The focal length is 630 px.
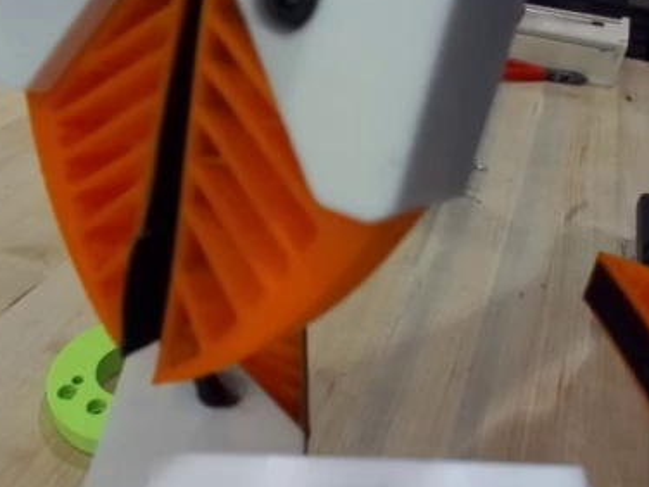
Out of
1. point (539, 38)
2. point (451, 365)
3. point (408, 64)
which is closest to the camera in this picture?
point (408, 64)

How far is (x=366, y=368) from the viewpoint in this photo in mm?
388

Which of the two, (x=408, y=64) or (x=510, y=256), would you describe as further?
(x=510, y=256)

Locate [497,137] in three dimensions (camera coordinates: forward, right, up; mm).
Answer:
(655, 178, 110)

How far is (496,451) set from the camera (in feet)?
1.144

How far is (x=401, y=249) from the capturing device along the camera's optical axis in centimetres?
48.7

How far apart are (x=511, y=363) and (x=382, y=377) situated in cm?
8.5

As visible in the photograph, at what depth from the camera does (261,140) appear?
0.101m

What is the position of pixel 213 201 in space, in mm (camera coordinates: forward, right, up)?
(112, -20, 8)

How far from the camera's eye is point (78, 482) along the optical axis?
1.017ft

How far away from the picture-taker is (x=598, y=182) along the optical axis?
23.44 inches

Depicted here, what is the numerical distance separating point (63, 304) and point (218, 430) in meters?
0.295

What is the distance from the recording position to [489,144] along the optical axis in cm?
63.9

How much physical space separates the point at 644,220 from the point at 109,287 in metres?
0.491

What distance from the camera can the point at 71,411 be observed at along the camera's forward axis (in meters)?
0.321

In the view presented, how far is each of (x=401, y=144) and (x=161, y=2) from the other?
0.189 ft

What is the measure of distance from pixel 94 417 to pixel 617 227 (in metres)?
0.437

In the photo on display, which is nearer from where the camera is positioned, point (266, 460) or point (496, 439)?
point (266, 460)

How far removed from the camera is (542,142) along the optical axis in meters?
0.652

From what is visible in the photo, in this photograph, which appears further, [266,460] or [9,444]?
[9,444]

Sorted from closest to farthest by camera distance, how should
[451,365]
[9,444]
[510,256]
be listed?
[9,444] < [451,365] < [510,256]

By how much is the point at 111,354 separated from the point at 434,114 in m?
0.310

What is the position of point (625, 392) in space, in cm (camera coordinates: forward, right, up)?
(39.0, 18.3, -9.1)
